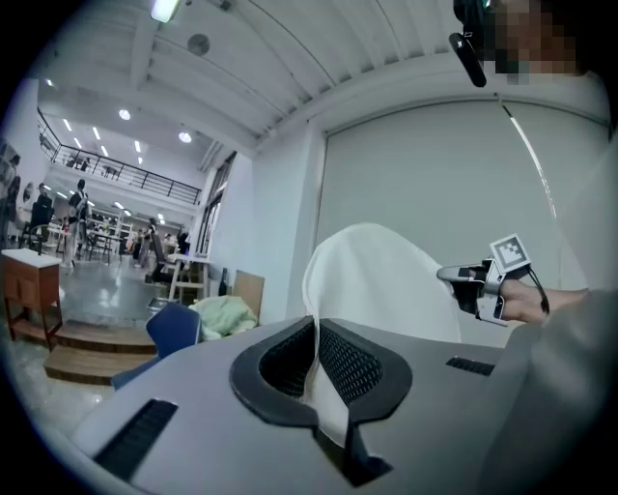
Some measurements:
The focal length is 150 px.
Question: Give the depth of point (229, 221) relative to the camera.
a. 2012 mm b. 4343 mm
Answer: a

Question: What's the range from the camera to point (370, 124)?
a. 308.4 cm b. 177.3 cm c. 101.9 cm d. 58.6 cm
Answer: c

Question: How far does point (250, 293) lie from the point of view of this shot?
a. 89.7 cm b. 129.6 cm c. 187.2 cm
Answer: b

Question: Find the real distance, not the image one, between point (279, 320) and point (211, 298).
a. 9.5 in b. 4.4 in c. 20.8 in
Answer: c

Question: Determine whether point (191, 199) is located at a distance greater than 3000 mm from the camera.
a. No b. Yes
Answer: b

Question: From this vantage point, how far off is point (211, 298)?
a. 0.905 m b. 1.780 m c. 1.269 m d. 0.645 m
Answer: a

